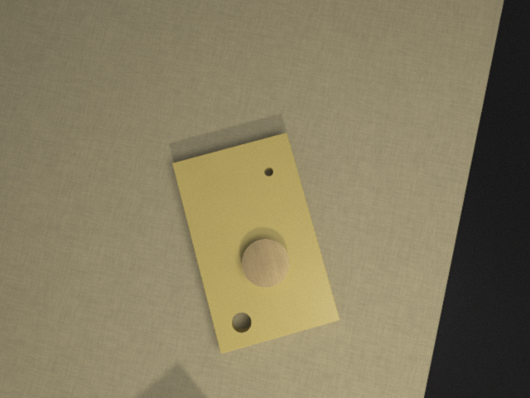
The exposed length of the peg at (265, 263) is 7 mm.
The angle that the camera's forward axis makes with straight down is 5 degrees.
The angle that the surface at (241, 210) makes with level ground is 0 degrees.
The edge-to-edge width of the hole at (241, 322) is 19 mm.
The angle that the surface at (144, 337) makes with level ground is 0 degrees.
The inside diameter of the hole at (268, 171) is 9 mm.
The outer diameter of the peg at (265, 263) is 45 mm.
